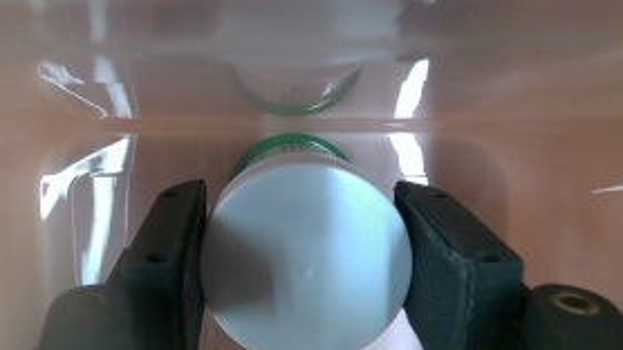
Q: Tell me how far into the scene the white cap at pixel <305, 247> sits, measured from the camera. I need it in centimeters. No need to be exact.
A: ~8cm.
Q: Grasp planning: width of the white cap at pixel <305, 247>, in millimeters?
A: ~38mm.
